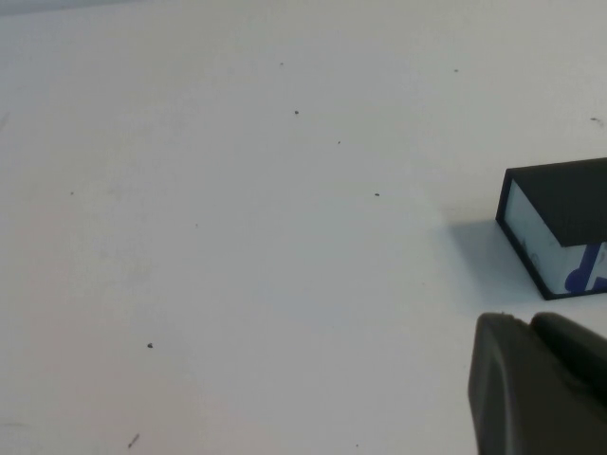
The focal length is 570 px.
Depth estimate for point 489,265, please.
Roughly 0.304 metres from the viewpoint.
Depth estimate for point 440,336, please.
Roughly 0.272 metres from the viewpoint.
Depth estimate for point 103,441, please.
Roughly 0.246 metres from the viewpoint.
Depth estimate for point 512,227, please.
Roughly 0.311 metres from the viewpoint.
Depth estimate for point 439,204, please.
Roughly 0.345 metres from the viewpoint.
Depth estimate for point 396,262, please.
Roughly 0.312 metres from the viewpoint.
